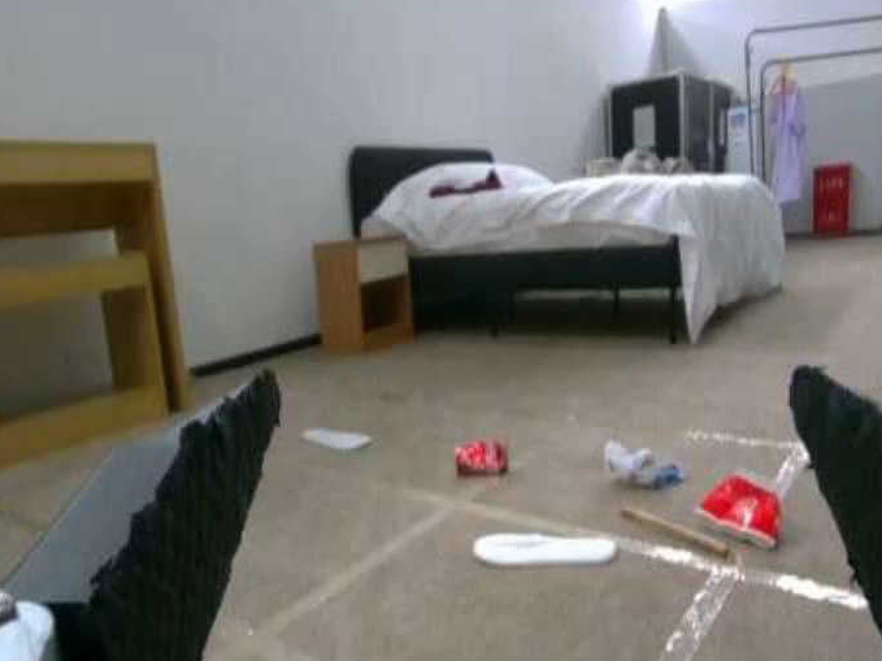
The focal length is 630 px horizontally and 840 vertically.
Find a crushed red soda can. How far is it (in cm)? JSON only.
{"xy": [479, 456], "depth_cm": 163.2}
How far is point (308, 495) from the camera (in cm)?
161.7
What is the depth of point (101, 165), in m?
2.311
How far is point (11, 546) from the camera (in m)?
1.493
